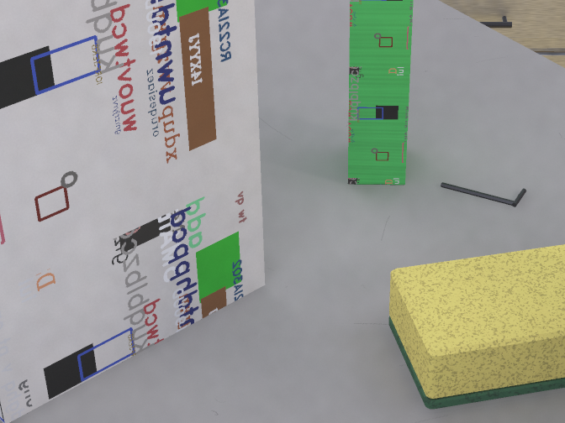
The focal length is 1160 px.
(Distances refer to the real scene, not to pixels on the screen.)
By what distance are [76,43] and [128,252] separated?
0.386 feet

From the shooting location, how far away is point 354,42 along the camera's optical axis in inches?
26.74

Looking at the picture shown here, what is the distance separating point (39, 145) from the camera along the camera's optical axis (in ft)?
1.66

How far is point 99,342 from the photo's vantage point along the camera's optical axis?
580 millimetres

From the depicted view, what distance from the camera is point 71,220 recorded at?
53.5 centimetres

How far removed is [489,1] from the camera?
2069 millimetres

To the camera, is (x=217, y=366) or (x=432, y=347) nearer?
(x=432, y=347)

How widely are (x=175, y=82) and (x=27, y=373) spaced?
0.16 m

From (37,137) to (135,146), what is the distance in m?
0.06

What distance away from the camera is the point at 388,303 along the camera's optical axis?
2.079 ft

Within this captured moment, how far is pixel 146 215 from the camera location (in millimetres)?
565

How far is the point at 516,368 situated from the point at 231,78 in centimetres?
19.8

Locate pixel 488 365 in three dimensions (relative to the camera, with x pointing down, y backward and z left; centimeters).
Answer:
(7.4, -55.4, -9.9)

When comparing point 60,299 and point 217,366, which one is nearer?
point 60,299

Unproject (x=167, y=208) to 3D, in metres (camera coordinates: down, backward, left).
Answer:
(-0.001, -0.573, 0.057)

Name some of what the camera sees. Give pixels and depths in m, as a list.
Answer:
- hex key (484, 195): 0.717 m
- sponge (511, 324): 0.559 m

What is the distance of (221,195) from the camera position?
0.59 metres

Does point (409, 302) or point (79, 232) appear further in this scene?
point (409, 302)
